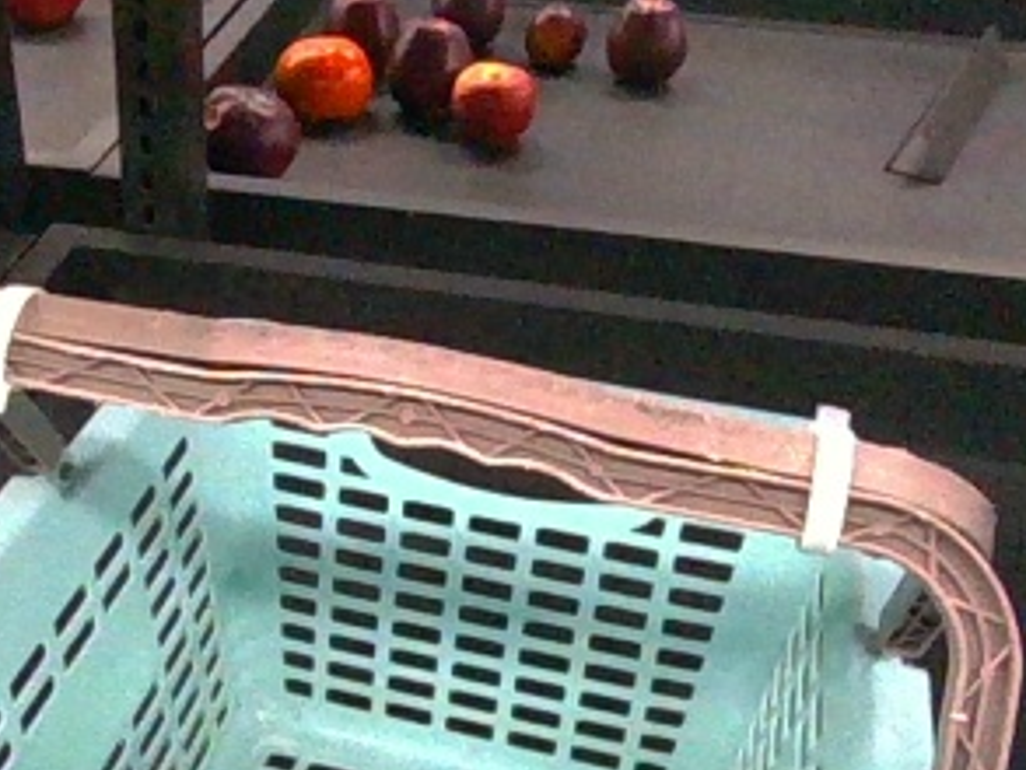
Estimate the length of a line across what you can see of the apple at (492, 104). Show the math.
Physical size ≈ 7.3 cm
Edge pixels: (452, 95), (533, 115)
Size in the image = √((533 − 452)² + (115 − 95)²) = 83 px
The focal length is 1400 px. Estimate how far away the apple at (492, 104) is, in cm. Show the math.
Depth = focal length × physical size ÷ size in the image = 1400 × 7.3 ÷ 83 = 123.1 cm
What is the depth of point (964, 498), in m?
0.306
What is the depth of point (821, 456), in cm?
30.1
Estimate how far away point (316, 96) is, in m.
1.250
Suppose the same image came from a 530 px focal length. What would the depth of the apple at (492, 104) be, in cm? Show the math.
Depth = focal length × physical size ÷ size in the image = 530 × 7.3 ÷ 83 = 46.6 cm
